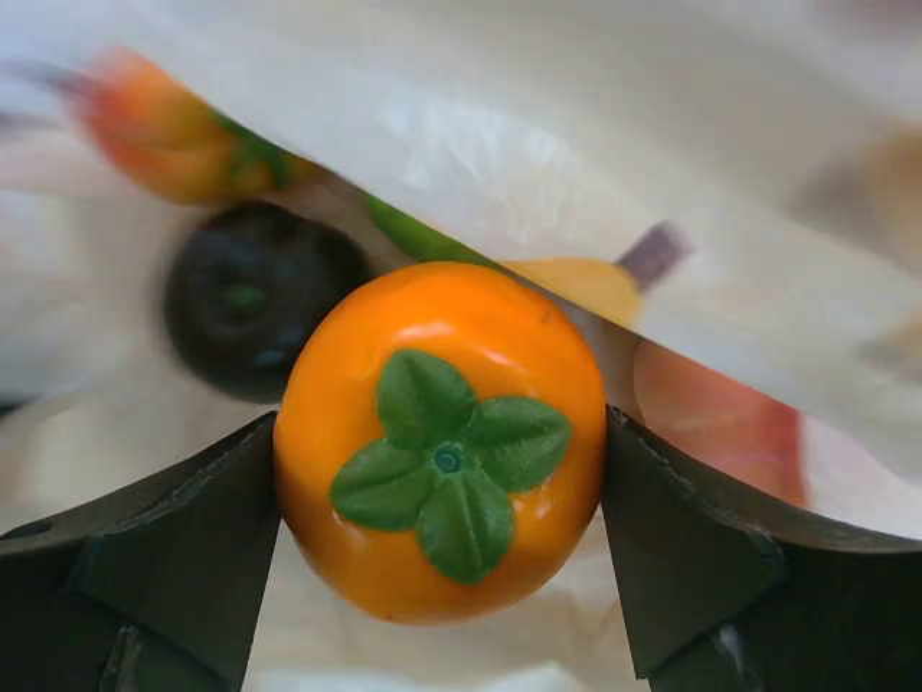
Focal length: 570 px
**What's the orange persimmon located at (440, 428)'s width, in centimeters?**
7.2 centimeters

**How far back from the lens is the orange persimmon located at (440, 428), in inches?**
4.4 inches

